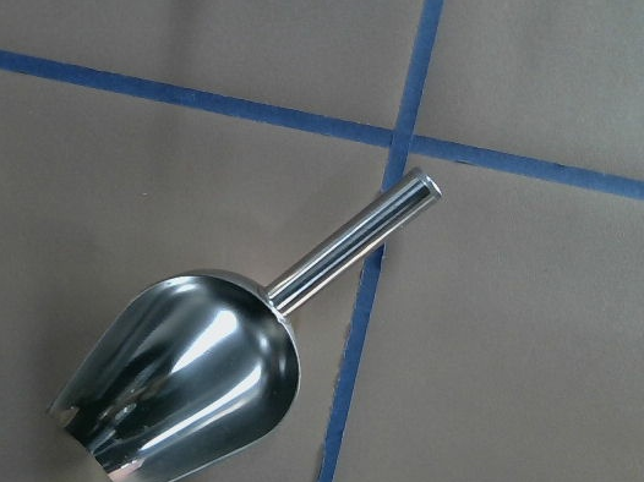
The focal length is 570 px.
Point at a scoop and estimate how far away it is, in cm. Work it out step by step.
Position in the image: (187, 379)
Edges: (97, 459), (420, 170)
Size in the image = √((420 − 97)² + (459 − 170)²) = 433 px
Physical size ≈ 23.5 cm
Depth = focal length × physical size / size in the image = 570 × 23.5 / 433 = 30.9 cm
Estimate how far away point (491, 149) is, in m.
0.313
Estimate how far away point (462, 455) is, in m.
0.334
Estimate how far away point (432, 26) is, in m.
0.306
